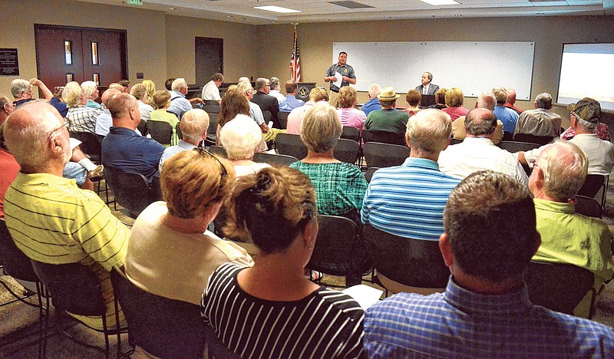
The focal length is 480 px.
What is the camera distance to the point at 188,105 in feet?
23.3

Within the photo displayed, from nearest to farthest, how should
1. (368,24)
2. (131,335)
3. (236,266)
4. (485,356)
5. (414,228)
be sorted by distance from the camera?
(485,356), (236,266), (131,335), (414,228), (368,24)

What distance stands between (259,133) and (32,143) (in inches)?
54.0

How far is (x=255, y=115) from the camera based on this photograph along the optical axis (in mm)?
5781

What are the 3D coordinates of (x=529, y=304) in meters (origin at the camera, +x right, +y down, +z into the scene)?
(0.52, 0.29, 1.11)

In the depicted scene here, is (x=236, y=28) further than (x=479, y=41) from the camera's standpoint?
Yes

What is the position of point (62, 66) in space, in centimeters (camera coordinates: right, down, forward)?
(-510, -236, 995)

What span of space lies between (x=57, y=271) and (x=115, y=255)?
0.23 metres

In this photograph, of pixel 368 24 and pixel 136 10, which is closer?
pixel 136 10

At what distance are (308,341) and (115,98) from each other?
3.07 meters

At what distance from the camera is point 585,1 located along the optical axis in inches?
332

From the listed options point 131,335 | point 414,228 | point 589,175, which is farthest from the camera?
point 589,175

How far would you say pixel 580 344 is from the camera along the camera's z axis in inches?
41.1

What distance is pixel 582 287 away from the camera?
5.94ft

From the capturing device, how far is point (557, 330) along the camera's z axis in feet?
3.49

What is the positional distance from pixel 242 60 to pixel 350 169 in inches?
502

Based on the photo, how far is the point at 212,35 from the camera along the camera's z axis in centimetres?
1352

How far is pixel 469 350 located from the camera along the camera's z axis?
42.4 inches

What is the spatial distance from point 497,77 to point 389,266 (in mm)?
10287

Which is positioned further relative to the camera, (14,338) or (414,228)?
(14,338)

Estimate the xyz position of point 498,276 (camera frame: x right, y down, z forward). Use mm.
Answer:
(440, 223, 1095)

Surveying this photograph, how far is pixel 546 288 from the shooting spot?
6.09 ft

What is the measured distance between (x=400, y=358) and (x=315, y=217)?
0.42 m
